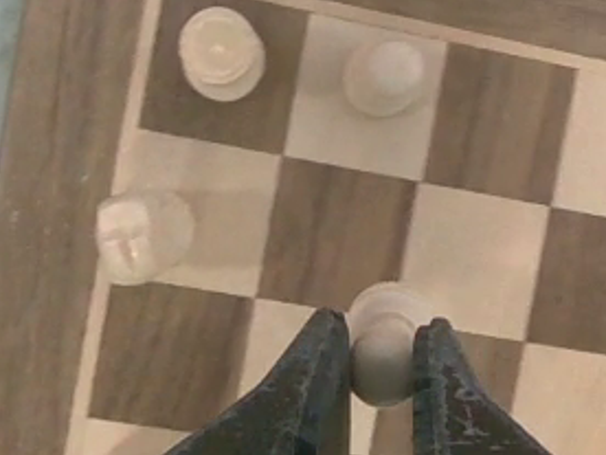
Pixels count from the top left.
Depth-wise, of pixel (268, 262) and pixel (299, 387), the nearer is pixel (299, 387).
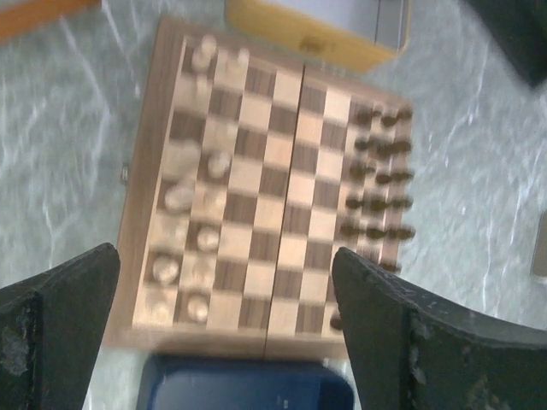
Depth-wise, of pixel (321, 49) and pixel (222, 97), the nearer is pixel (222, 97).
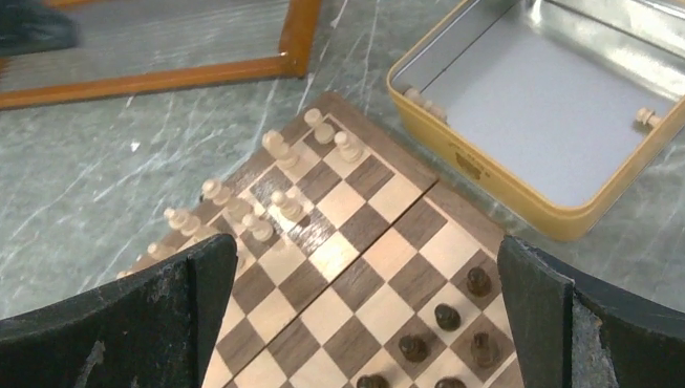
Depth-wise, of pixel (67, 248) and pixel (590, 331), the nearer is pixel (590, 331).
